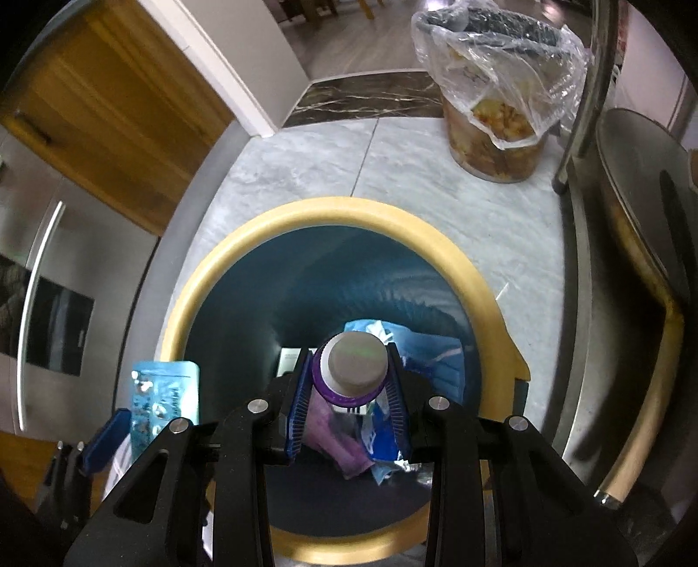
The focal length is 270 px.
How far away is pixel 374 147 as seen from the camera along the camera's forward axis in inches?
21.63

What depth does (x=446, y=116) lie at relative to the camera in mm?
389

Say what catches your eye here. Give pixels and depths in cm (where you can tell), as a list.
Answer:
- blister pack (168, 392): 11.7 cm
- metal leg (580, 113)
- purple bottle (353, 366): 10.2 cm

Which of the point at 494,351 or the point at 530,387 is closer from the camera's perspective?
the point at 494,351

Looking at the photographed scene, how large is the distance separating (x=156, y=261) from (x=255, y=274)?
517mm

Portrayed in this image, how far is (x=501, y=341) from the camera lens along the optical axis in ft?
0.407

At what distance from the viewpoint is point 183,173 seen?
0.555 m

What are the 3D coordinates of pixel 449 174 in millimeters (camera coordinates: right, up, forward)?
(196, 224, 468)

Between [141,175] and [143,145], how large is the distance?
0.077 metres

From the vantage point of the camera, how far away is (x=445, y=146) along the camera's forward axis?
19.39 inches

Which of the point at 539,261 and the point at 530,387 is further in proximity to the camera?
the point at 539,261

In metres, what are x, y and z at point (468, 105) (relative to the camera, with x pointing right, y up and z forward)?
(0.164, 0.253, 0.281)

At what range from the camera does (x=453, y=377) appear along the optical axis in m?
0.184

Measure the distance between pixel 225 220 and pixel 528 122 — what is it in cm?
67.6

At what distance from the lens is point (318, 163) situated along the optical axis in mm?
586

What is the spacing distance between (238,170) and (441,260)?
2.407ft

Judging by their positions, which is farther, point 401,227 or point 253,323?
point 253,323

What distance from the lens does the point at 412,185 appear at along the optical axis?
19.11 inches
